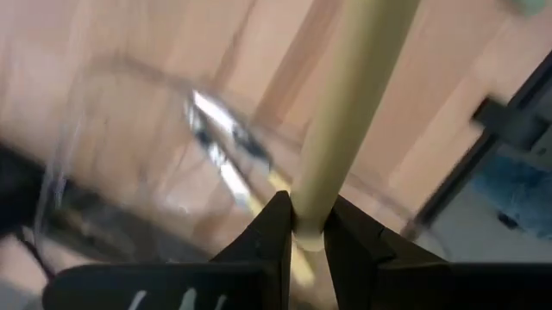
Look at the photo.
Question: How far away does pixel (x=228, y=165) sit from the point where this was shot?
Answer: 28.7 cm

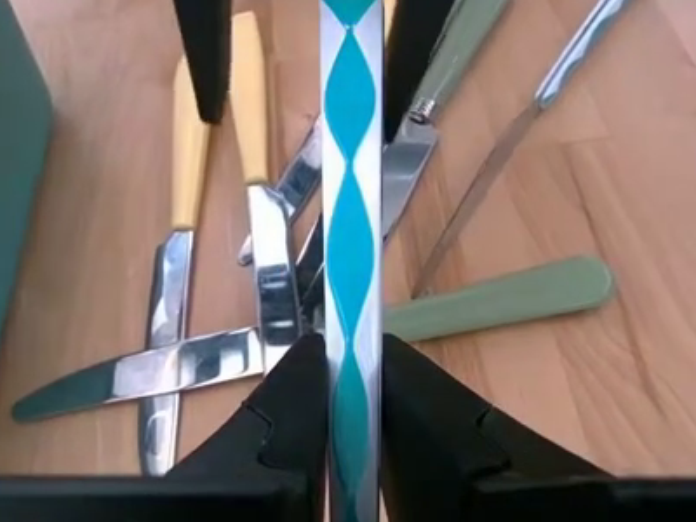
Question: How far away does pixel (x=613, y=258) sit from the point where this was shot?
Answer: 21.8 cm

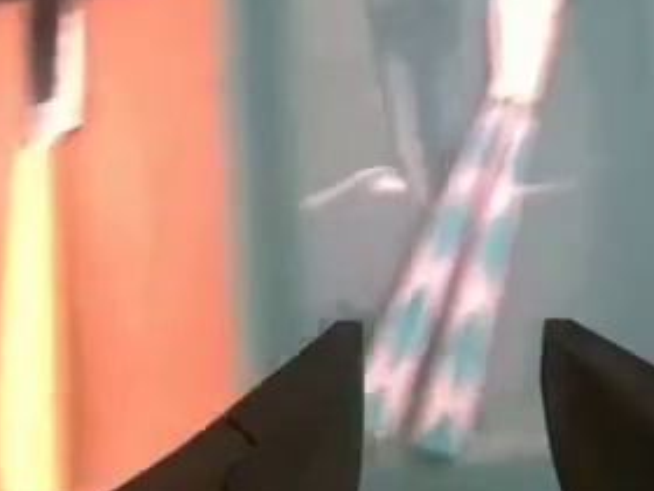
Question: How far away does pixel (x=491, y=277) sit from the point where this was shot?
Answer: 24.5 cm

